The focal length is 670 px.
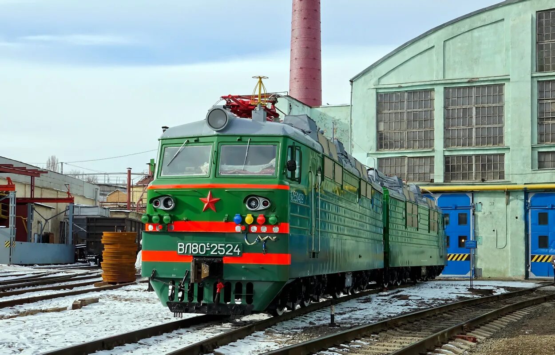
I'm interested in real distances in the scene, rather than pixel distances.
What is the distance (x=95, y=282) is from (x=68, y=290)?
263 centimetres

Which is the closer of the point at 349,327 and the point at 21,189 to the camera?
the point at 349,327

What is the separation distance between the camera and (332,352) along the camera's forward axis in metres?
9.17

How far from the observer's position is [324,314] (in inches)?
529

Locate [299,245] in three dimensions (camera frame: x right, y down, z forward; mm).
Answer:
(380, 1179, 11594)

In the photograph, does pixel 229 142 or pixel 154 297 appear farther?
pixel 154 297

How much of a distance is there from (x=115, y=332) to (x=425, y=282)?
19.9m

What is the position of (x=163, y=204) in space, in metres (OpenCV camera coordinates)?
(-1.91, 0.45, 11.21)

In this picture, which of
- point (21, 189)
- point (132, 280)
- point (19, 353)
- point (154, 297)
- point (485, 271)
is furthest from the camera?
point (21, 189)

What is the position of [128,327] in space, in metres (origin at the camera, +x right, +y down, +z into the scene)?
(-2.47, 2.48, 11.09)

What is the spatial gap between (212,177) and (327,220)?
3.21 meters

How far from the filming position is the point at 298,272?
37.8 ft

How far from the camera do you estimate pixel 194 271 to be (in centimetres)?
1067

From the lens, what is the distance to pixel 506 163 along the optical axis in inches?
1396

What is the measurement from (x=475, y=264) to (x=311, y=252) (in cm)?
2540

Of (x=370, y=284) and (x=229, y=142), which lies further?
(x=370, y=284)

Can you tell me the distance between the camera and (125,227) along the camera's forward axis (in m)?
39.0

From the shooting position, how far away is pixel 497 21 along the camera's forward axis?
35.9 m

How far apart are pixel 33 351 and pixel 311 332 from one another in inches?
170

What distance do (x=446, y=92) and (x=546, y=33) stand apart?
231 inches

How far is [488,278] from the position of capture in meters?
35.0

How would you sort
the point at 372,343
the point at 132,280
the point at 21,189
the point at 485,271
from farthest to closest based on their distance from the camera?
the point at 21,189, the point at 485,271, the point at 132,280, the point at 372,343

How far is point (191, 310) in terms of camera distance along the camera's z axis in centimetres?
1074
